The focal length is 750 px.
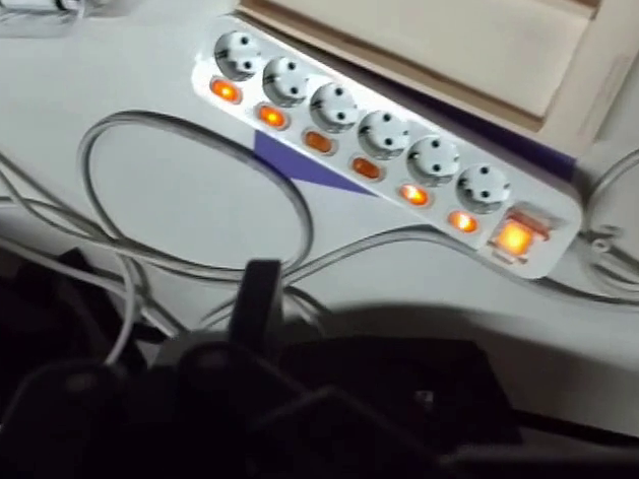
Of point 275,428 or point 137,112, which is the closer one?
point 275,428

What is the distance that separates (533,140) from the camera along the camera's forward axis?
1.821 ft

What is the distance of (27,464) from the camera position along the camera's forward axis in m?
0.093

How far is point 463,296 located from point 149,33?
34.3 centimetres

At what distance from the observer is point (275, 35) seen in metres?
0.556

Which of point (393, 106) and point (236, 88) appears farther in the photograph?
point (236, 88)

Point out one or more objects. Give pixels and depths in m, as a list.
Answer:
- large lit switch (514, 237): 0.553 m

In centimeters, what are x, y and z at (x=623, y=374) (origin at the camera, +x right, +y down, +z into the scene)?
(25.1, 11.2, 61.1)

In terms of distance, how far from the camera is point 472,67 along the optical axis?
21.56 inches

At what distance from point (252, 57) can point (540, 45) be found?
218 millimetres

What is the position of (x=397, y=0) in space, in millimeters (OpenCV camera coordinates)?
(58, -178, 546)

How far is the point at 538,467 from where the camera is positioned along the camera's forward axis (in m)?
0.096

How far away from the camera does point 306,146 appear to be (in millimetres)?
577

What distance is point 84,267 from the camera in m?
0.737

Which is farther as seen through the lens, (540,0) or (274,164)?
(274,164)

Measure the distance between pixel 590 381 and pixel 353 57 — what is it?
0.333m

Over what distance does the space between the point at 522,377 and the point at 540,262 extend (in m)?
0.134

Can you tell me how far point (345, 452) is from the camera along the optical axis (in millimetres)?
89
